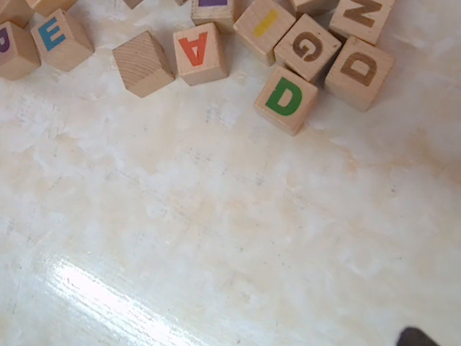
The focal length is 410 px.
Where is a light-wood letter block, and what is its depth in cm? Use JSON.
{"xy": [354, 80], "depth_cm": 24.4}
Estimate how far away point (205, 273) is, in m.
0.279
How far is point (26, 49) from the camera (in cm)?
32.5
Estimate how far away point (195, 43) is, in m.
0.273
